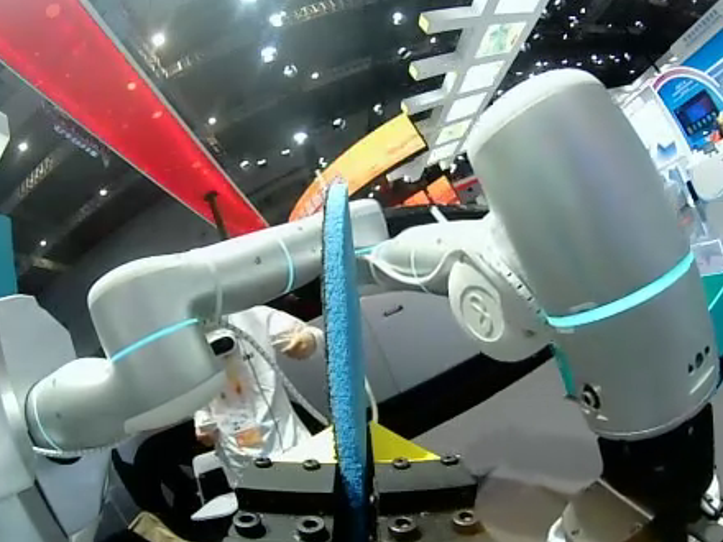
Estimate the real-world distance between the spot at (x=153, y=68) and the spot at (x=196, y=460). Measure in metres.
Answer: 5.29 m.
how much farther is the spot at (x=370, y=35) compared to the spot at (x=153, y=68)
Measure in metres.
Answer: 1.08 m.
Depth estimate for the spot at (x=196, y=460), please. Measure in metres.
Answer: 2.02 m.
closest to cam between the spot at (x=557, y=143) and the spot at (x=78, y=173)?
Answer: The spot at (x=557, y=143).
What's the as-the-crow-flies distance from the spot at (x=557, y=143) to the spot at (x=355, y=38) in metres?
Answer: 6.29 m.
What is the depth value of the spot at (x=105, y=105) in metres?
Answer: 3.61 m.
